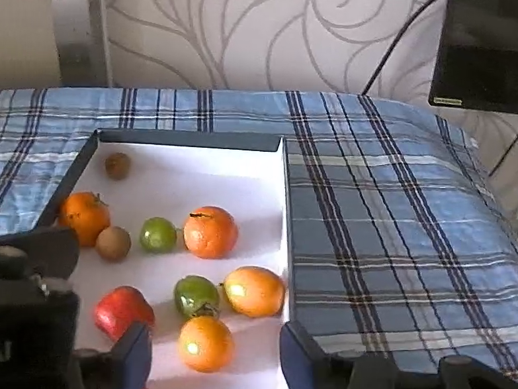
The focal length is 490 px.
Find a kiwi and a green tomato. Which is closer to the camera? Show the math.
Kiwi: pixel (113, 243), depth ~ 33.8 cm
Green tomato: pixel (196, 296), depth ~ 29.1 cm
Comparison: 29.1 < 33.8
Closer to the camera: green tomato
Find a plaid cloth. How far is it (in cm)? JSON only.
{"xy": [393, 230], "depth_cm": 38.2}
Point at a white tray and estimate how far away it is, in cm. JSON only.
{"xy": [188, 140], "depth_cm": 43.1}
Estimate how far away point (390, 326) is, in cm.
30.3
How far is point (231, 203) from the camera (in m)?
0.404
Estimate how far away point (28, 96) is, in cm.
53.0
